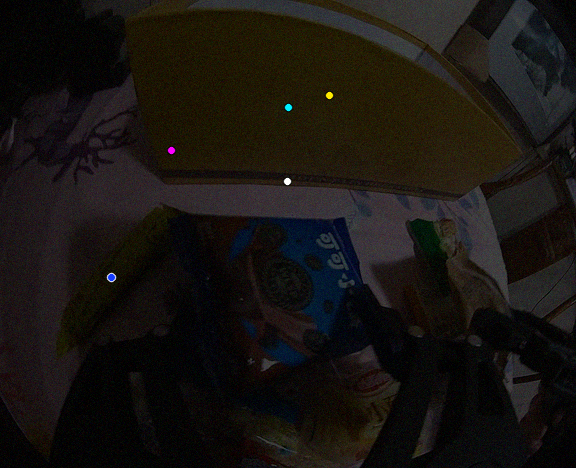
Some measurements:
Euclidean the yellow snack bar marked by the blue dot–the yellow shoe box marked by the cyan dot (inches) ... 5.2
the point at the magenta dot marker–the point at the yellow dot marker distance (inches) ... 3.7
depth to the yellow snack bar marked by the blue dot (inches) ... 3.7
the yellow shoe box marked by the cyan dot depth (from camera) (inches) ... 3.9
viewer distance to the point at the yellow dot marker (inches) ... 3.6
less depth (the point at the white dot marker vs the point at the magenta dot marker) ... point at the magenta dot marker
